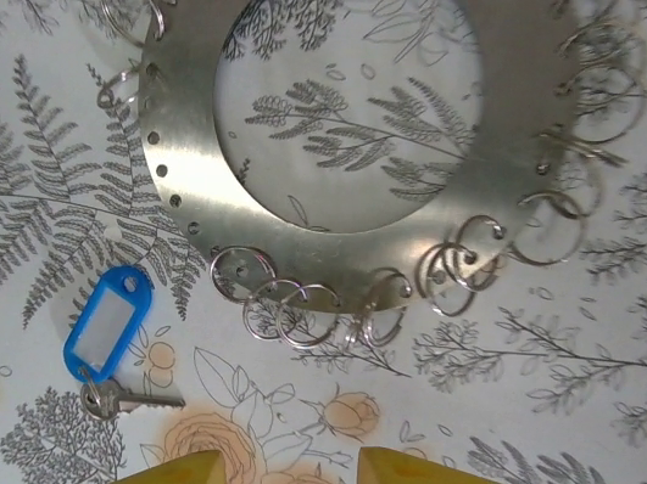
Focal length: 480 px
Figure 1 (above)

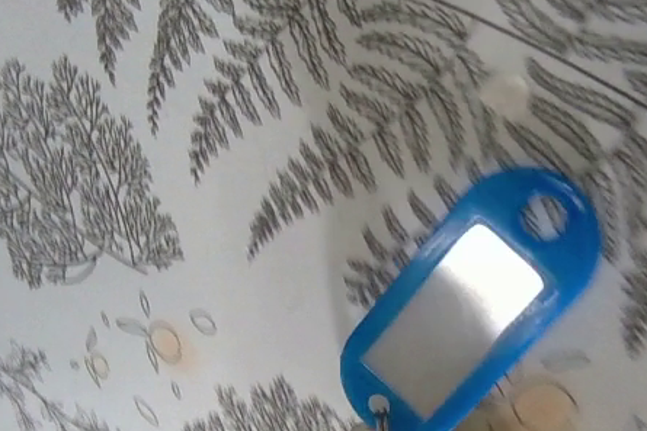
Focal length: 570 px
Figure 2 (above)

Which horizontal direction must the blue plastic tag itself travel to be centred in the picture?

left

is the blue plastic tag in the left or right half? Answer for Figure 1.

left

